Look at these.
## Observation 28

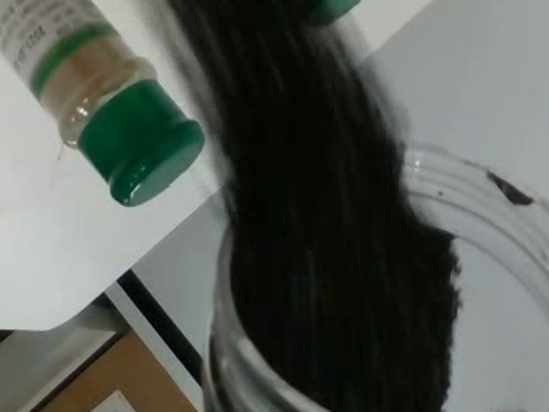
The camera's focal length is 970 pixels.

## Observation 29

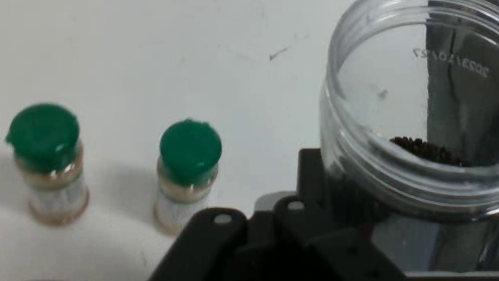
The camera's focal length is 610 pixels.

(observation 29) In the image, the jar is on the left.
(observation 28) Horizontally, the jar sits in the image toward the left.
